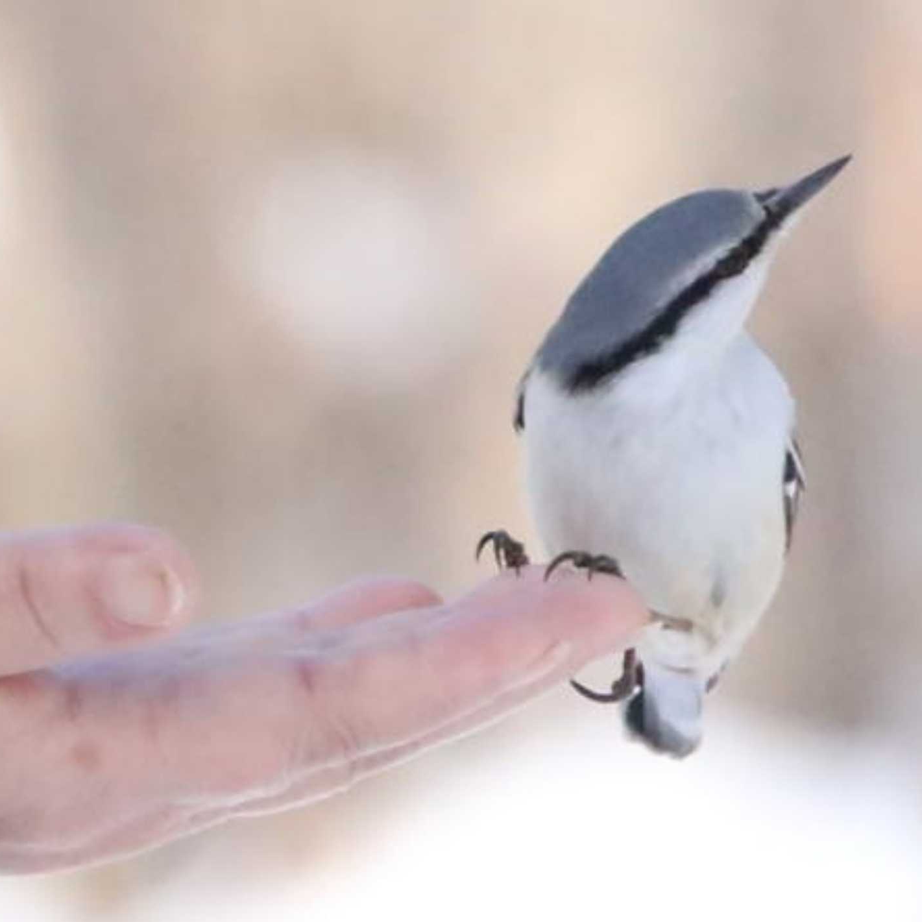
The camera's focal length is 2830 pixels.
Check whether the width of the bird perched on finger is under 1 inch.
no
The bird perched on finger is how far from the camera? Give it in inches. Answer in a sentence.
The image puts the bird perched on finger at a depth of 22.1 inches.
